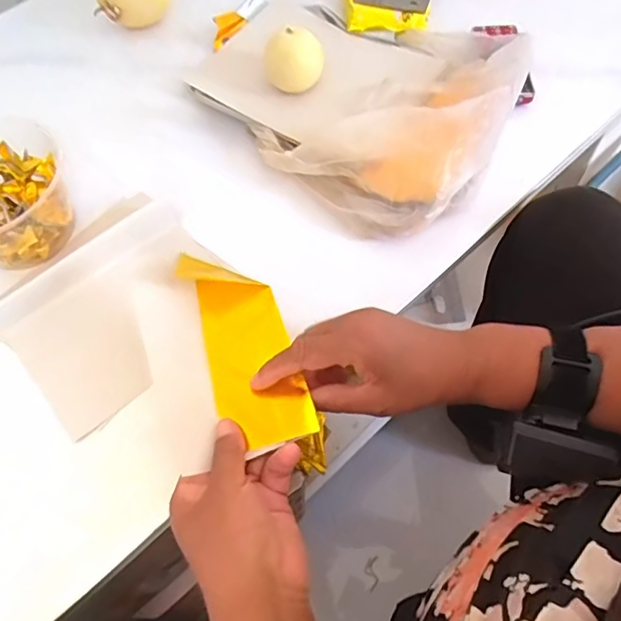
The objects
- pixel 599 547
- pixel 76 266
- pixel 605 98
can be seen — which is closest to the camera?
pixel 599 547

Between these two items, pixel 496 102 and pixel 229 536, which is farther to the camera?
pixel 496 102

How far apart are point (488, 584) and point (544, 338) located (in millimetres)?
156

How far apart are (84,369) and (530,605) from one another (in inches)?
13.95

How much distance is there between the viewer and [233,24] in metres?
0.620

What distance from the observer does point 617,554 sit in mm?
259

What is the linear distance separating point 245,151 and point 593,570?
18.39 inches

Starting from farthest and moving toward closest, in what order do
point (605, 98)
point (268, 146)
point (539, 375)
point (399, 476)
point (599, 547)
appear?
point (399, 476) > point (605, 98) > point (268, 146) > point (539, 375) > point (599, 547)

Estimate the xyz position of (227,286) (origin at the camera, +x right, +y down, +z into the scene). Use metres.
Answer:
(-0.062, -0.018, 0.399)

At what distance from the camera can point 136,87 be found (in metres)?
0.612

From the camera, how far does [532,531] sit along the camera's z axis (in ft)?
1.099

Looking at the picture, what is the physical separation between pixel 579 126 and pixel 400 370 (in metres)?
0.468

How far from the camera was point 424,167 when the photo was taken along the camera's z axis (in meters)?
0.468

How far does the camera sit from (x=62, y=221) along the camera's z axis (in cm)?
50.4

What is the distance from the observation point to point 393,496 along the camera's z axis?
111.9 centimetres

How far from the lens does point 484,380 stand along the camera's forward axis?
13.85 inches

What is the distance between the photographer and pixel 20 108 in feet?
1.935

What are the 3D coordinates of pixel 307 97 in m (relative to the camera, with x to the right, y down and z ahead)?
(-0.003, -0.220, 0.554)

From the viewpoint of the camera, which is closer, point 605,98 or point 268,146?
point 268,146

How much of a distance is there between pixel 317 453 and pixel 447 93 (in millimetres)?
452

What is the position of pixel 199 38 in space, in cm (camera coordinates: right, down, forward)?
(-13.2, -32.3, 63.5)

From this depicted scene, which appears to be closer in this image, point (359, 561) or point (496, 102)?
point (496, 102)

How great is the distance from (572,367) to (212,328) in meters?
0.244
